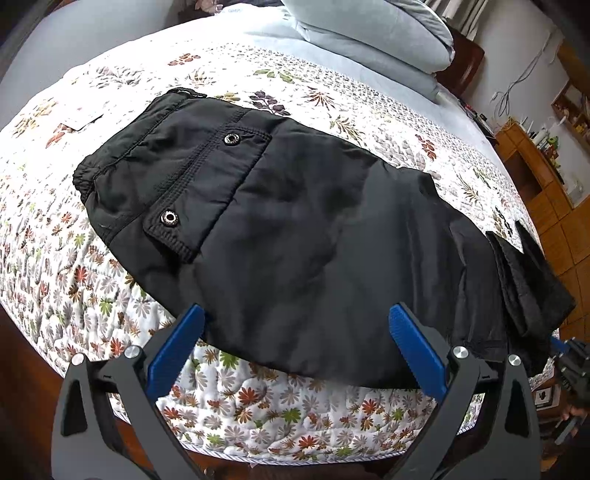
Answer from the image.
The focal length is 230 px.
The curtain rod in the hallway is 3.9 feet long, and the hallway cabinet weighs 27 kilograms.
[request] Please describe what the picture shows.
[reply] A black garment with metal snaps lies on a bed with a floral quilted cover, while dark gripper jaws with blue pads extend into view from the bottom.
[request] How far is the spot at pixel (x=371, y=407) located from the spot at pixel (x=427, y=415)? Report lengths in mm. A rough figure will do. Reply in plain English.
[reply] Around 83 millimetres.
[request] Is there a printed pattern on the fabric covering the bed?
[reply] Yes, there is.
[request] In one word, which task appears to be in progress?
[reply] Folding
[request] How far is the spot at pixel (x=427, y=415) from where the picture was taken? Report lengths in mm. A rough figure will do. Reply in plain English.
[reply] Its depth is about 160 millimetres.
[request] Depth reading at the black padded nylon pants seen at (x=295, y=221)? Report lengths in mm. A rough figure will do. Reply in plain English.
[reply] 171 millimetres from the camera.
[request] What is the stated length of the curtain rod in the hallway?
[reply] 3.9 feet
